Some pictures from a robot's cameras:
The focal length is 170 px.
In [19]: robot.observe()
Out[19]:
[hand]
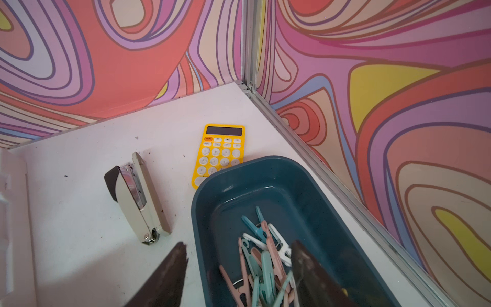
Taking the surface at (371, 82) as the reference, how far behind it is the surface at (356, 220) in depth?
Depth difference is 1.5 inches.
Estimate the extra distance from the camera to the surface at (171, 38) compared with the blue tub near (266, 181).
by 4.5 inches
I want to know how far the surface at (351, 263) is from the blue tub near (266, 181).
It's about 5.6 inches.
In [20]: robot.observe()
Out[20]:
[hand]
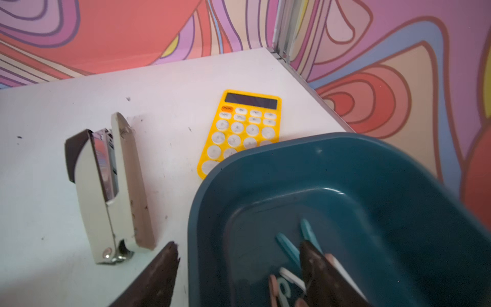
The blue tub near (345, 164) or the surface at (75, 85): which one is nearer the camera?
Going with the blue tub near (345, 164).
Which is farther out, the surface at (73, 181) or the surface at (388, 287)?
My answer is the surface at (73, 181).
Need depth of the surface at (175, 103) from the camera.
It's roughly 10.8 inches from the lens.
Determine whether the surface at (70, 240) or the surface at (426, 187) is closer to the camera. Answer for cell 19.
That's the surface at (426, 187).
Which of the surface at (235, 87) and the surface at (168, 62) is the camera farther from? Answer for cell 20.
The more distant is the surface at (168, 62).
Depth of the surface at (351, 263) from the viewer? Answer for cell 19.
About 7.7 inches from the camera.
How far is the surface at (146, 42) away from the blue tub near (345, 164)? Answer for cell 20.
Just about 15.5 inches.
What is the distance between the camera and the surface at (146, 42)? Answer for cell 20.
The depth is 13.3 inches.
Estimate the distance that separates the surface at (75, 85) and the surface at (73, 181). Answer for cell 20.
8.7 inches or so.
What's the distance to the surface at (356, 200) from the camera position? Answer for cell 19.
It's about 12.3 inches away.
